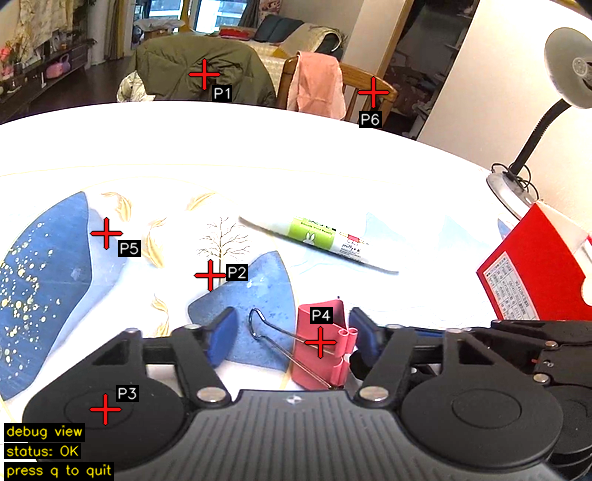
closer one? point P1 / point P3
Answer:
Point P3
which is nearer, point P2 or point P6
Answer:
Point P2
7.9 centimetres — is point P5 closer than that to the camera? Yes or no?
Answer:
No
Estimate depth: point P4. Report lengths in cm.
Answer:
About 12.5 centimetres
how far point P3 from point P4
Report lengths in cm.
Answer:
About 9.8 centimetres
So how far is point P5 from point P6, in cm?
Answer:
About 104.4 centimetres
